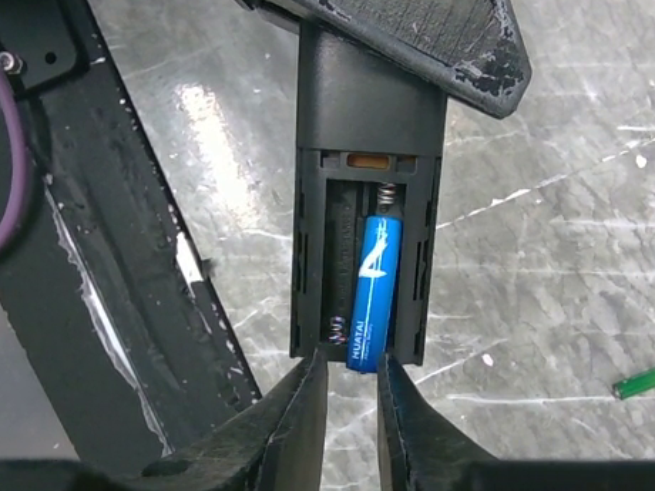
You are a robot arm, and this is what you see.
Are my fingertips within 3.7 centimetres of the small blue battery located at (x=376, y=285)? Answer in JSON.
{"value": true}
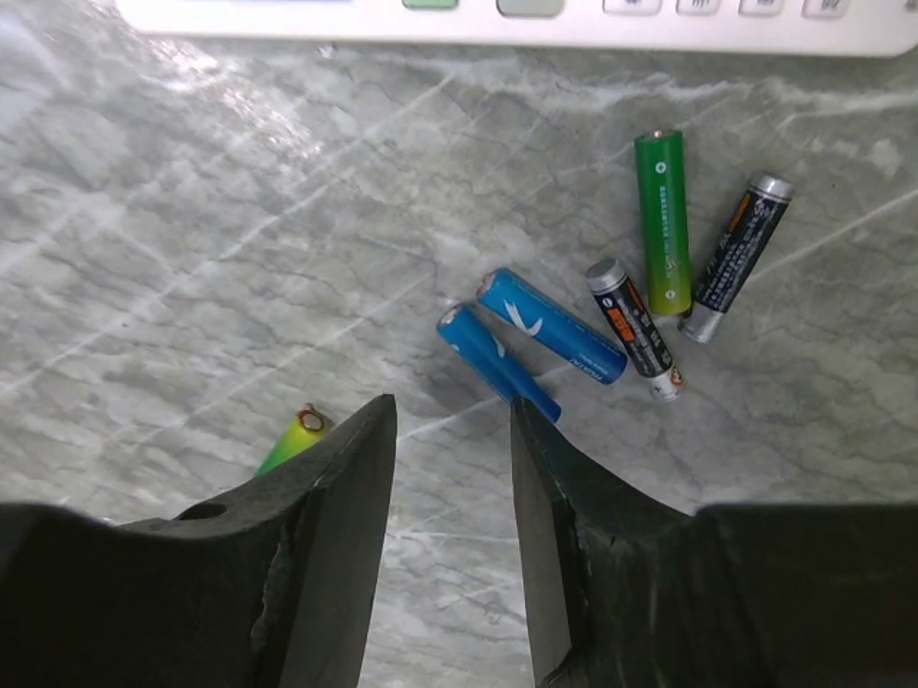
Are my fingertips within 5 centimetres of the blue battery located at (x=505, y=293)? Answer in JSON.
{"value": true}
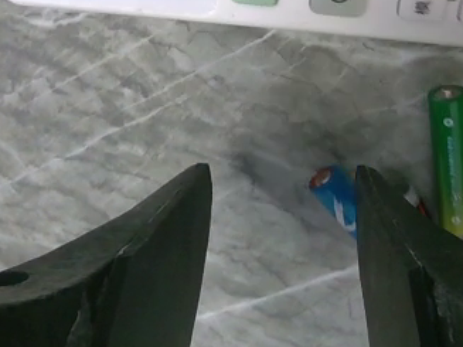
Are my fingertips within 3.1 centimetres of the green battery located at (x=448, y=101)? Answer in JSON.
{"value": false}
